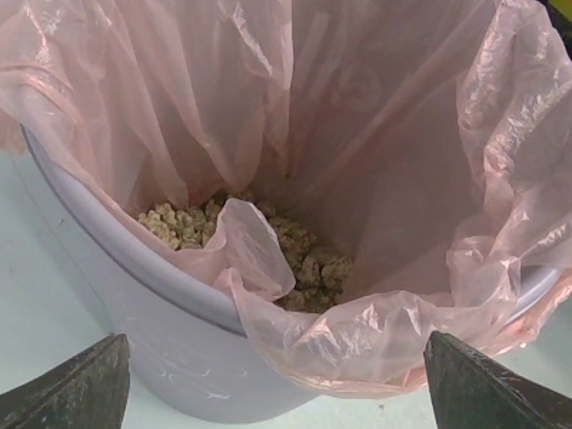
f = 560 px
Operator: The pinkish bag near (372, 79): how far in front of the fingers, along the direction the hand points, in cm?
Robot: ~23.0 centimeters
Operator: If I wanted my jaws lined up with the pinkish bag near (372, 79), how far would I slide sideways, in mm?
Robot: right 57 millimeters
